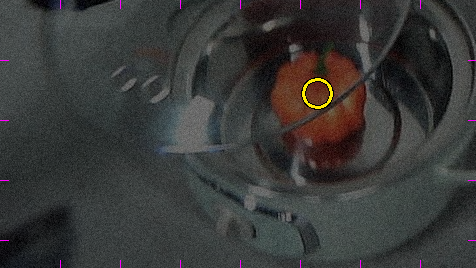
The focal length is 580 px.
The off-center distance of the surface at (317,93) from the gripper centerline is 3 cm right.
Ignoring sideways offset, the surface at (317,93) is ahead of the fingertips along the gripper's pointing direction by 33 cm.
